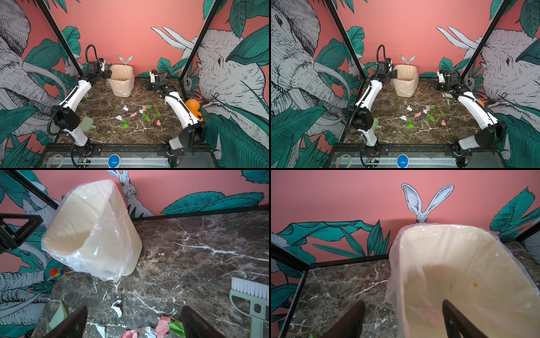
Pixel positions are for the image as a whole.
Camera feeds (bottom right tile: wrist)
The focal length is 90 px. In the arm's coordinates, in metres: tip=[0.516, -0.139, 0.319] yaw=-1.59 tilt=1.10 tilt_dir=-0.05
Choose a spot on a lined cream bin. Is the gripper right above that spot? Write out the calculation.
Lined cream bin: pixel (460, 264)
Where the gripper would land: (400, 310)
Gap right in the picture ~ 0.185 m
Gap up in the picture ~ 0.120 m
Picture right, in the arm's axes = (cos(yaw), sin(yaw)) = (cos(-1.59), sin(-1.59)) = (-0.019, -1.000)
Picture up, in the arm's axes = (-sin(yaw), cos(yaw)) = (1.000, -0.019)
Move = gap right * picture right + gap up * picture up = 0.185 * (-0.019, -1.000) + 0.120 * (1.000, -0.019) = (0.116, -0.187) m
Goal = tip + move = (0.516, -0.139) + (0.116, -0.187) = (0.632, -0.326) m
Distance to move = sqrt(0.116**2 + (-0.187)**2) = 0.220 m
Lined up (within 0.02 m)? 0.220 >= 0.02, so no
